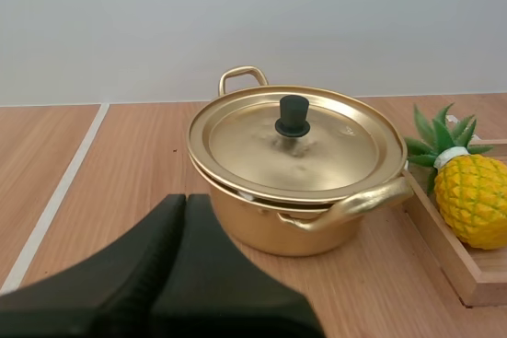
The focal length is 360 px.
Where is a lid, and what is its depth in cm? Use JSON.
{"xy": [272, 149], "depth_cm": 26.5}
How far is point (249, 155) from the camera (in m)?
0.264
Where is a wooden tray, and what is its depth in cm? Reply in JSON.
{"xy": [481, 275], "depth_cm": 22.7}
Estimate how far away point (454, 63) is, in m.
0.477
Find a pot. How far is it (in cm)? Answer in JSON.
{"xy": [295, 160], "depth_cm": 25.4}
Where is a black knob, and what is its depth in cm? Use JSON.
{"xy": [291, 124], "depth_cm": 27.5}
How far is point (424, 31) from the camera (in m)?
0.453
